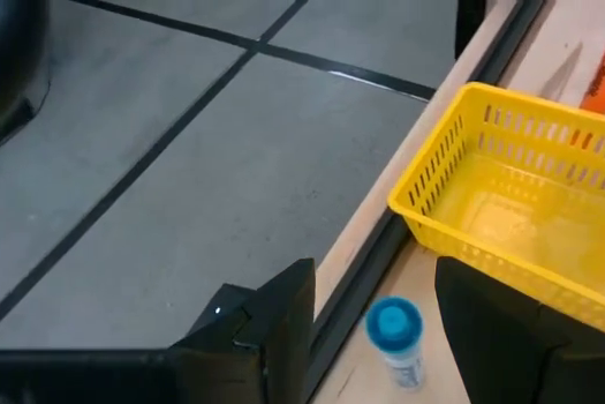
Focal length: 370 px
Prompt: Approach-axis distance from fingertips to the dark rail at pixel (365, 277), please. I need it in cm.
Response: 11.0 cm

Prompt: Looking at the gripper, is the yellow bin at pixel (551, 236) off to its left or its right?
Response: right

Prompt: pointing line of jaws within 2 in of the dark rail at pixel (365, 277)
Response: no

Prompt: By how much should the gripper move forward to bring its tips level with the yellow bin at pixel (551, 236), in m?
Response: 0.124 m

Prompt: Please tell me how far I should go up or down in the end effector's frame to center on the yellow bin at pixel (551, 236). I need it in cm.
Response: down: 4.2 cm

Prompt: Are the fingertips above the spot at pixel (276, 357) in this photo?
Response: yes

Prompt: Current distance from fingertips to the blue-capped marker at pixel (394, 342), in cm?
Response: 2.6 cm

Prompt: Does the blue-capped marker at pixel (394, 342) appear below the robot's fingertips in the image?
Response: yes

